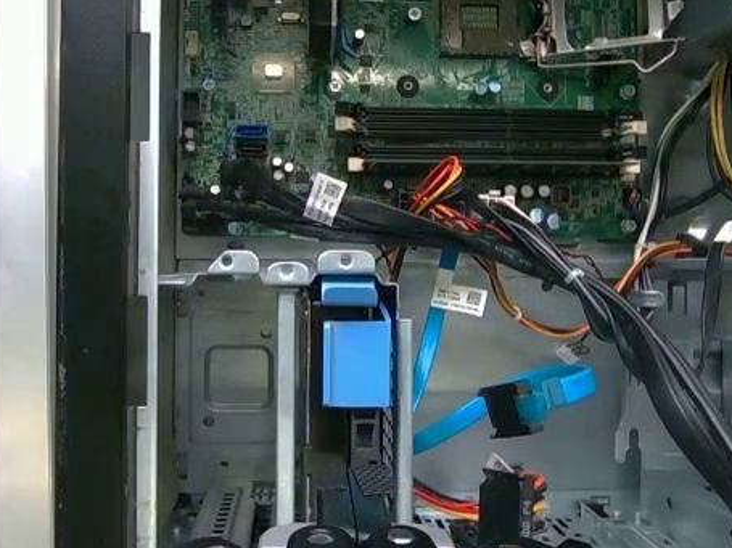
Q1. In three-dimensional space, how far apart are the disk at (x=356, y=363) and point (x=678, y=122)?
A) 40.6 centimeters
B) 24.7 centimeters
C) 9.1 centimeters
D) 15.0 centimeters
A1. B

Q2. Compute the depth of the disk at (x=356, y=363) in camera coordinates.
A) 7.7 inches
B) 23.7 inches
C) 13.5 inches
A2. A

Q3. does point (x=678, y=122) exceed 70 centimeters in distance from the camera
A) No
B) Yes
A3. A

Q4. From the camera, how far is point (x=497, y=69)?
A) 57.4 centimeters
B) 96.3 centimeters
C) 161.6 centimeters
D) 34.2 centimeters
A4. D

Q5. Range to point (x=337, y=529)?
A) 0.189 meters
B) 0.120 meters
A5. B

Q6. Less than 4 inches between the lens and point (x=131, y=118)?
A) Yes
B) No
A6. B

